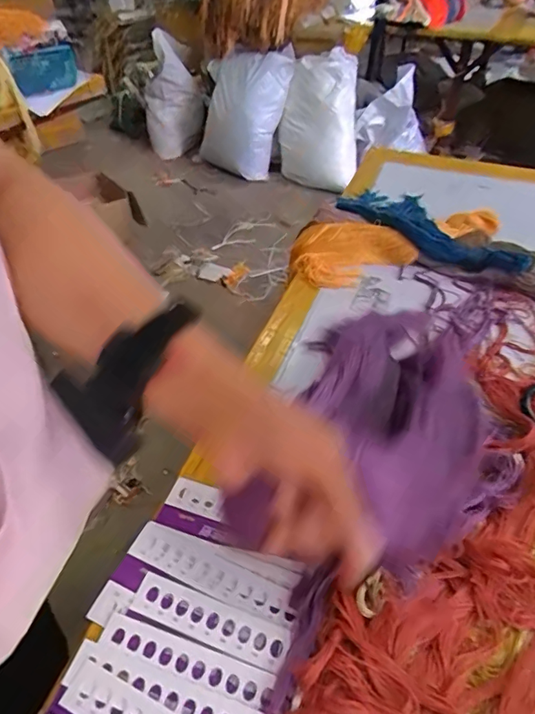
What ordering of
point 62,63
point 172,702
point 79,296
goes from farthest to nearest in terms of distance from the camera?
point 62,63 > point 172,702 > point 79,296

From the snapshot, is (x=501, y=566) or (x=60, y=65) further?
(x=60, y=65)

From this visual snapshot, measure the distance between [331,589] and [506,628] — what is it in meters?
0.134

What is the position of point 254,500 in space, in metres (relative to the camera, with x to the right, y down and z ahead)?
(-0.008, 0.090, 0.296)

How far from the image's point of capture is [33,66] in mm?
1554

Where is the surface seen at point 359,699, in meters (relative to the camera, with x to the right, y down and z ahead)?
(0.063, 0.234, 0.323)

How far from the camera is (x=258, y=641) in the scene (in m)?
0.366

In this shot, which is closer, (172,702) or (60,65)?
(172,702)

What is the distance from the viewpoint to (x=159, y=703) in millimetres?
335

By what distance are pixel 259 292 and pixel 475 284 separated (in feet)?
4.067

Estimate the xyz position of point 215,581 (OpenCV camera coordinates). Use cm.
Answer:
(-4.3, 18.7, 39.5)

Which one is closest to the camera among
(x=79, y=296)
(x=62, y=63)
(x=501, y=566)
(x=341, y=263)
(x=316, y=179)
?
(x=79, y=296)

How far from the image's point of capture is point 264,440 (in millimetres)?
272

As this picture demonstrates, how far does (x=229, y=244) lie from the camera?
224.1 cm

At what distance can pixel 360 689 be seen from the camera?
32.8 centimetres

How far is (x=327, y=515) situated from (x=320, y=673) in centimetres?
15.0

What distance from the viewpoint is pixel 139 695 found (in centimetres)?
33.8

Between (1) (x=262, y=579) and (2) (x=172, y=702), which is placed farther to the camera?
(1) (x=262, y=579)

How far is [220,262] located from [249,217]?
1.697 feet

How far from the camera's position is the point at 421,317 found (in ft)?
1.864

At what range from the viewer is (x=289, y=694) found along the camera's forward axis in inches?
13.40

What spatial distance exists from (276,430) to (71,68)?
5.788 ft

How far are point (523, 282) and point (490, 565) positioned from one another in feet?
1.508
